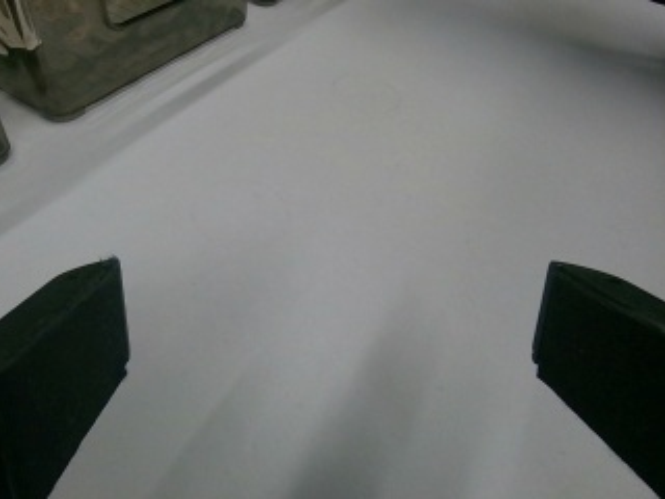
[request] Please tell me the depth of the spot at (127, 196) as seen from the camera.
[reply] 17.6cm
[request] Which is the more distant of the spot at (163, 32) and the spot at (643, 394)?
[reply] the spot at (163, 32)
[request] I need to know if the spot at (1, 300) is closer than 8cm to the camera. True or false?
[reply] false
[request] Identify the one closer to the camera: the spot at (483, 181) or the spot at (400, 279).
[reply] the spot at (400, 279)
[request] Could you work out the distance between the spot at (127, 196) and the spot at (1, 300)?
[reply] 6.0cm
